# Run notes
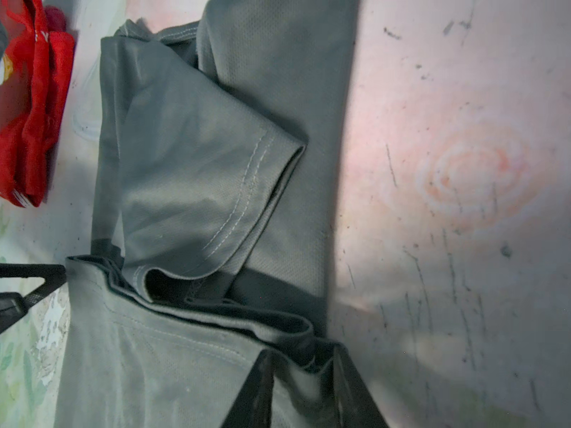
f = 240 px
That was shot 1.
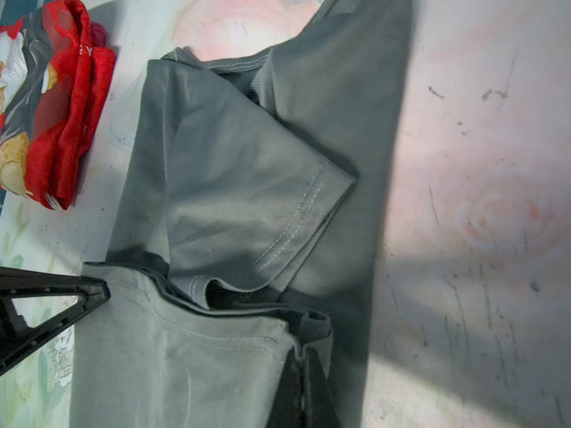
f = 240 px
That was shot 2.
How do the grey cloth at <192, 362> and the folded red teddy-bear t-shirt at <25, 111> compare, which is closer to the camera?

grey cloth

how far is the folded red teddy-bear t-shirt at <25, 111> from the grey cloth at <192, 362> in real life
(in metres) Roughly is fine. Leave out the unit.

0.33

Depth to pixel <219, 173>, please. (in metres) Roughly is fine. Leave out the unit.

0.16

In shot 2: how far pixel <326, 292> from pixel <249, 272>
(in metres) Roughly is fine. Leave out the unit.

0.04

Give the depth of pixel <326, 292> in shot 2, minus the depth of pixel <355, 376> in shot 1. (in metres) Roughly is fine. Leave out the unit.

0.06

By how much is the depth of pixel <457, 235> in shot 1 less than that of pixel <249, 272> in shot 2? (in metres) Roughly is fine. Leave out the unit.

0.05

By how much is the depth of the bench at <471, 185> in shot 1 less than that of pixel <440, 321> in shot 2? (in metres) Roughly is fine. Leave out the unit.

0.02

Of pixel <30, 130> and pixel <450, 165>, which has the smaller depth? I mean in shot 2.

pixel <450, 165>

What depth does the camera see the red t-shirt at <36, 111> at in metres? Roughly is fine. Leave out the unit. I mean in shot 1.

0.28

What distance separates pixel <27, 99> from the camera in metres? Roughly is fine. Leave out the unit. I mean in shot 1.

0.28

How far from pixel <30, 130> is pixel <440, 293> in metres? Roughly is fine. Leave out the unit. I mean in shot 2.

0.41

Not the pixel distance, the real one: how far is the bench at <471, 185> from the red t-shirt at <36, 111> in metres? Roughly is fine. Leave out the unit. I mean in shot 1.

0.40

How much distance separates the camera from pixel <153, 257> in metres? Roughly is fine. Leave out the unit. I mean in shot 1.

0.14

